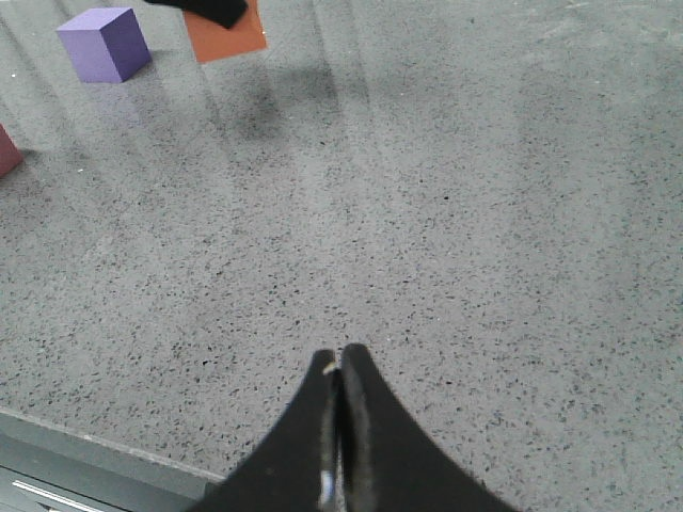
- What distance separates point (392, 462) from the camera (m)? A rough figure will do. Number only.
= 0.07
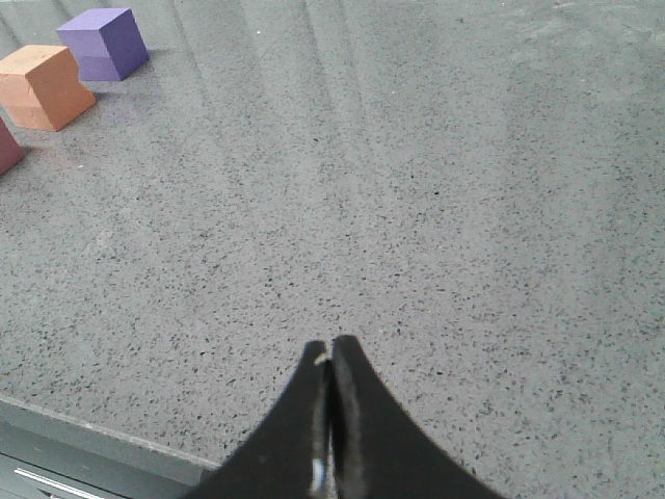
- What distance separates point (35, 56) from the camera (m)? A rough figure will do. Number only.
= 0.50
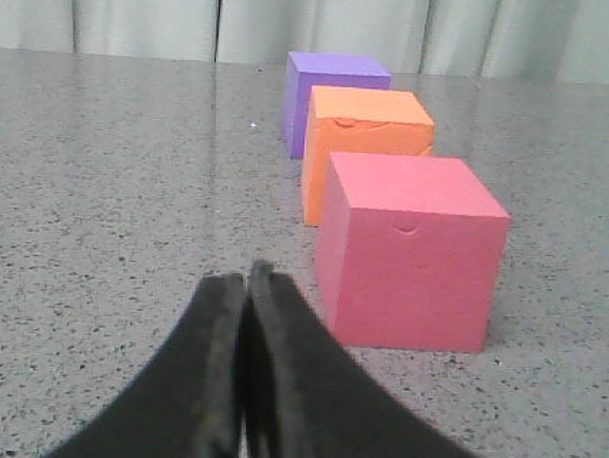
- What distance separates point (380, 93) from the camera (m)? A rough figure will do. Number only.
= 0.40
